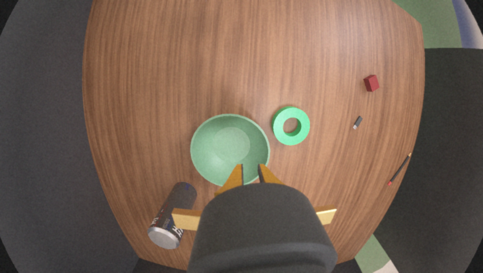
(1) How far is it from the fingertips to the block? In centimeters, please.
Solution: 28.3
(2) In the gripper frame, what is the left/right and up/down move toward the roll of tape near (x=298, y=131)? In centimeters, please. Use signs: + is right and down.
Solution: [8.9, 0.0]
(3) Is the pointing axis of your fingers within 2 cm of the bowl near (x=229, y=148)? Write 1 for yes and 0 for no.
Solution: 0
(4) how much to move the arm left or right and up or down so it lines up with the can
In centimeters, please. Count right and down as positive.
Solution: [-12.1, 10.7]
